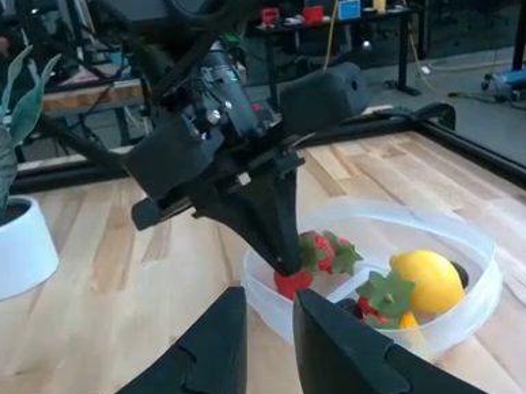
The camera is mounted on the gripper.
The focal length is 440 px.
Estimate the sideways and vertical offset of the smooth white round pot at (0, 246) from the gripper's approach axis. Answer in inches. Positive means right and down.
-9.4, 4.1

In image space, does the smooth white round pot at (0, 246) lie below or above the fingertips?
above

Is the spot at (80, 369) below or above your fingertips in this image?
below

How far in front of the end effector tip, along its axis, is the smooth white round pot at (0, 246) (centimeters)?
29.0

